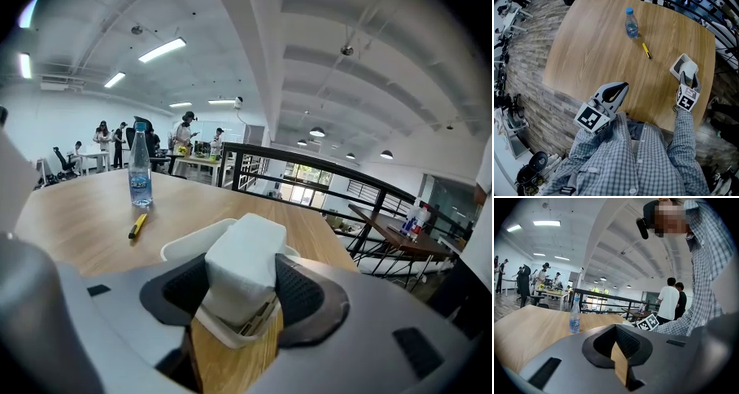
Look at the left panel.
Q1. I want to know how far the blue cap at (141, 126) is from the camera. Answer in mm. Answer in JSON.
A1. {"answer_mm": 231}

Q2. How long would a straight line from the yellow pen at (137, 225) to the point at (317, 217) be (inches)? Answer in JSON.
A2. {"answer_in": 22.5}

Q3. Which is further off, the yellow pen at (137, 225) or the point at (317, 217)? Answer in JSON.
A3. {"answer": "point at (317, 217)"}

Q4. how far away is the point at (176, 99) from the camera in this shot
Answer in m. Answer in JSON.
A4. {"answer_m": 4.496}

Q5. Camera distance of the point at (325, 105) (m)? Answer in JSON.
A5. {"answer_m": 3.386}

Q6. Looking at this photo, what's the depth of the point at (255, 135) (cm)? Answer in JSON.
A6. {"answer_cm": 524.2}

